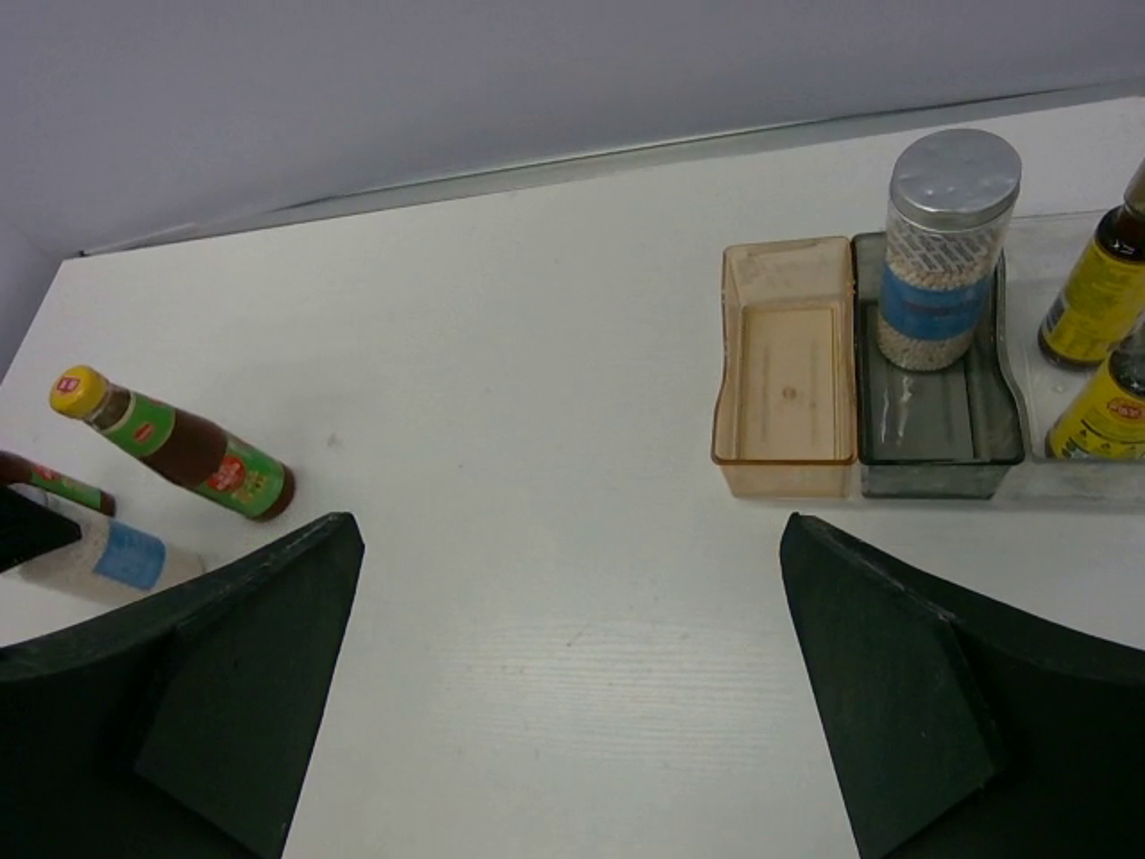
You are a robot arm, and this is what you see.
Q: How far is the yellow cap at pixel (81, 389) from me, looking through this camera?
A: Approx. 427mm.
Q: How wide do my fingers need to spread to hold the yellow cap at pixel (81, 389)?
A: Approx. 32mm.
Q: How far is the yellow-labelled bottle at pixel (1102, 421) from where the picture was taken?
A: Approx. 341mm.
